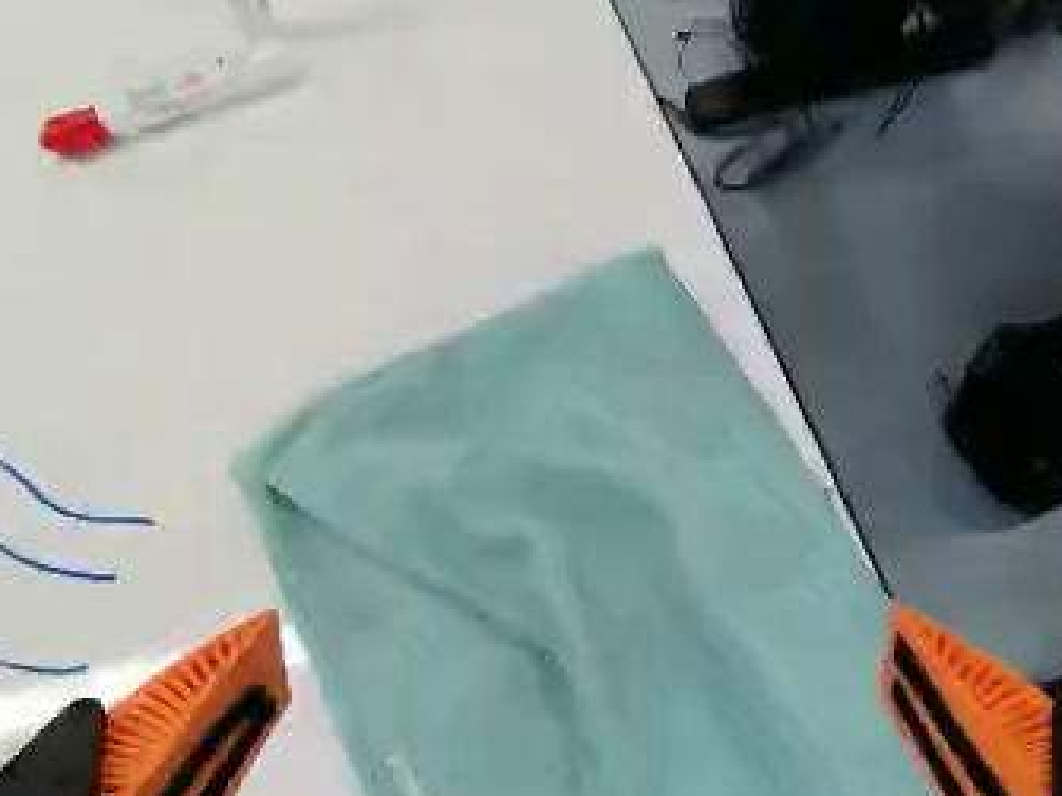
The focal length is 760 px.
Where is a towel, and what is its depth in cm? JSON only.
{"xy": [562, 508], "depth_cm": 27.2}
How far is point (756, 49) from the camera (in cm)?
145.8
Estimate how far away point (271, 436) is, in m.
0.305
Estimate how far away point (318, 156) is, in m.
0.366
